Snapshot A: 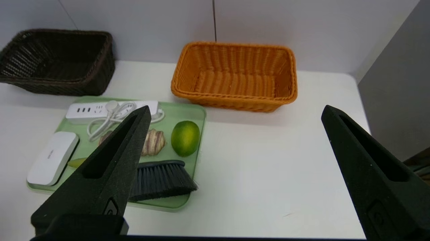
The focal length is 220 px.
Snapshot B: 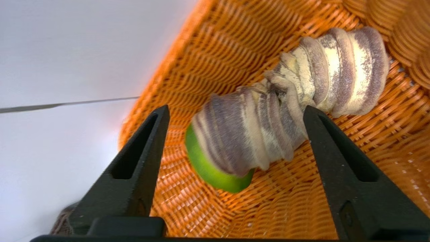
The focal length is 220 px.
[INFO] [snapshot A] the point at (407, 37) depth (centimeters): 69.0
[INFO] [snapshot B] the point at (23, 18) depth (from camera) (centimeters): 11.5
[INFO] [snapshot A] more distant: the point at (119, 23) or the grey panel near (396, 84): grey panel near (396, 84)
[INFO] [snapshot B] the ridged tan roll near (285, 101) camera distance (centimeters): 16.0
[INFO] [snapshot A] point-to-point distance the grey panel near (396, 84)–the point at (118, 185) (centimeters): 102.7
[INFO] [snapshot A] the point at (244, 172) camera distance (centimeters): 47.5
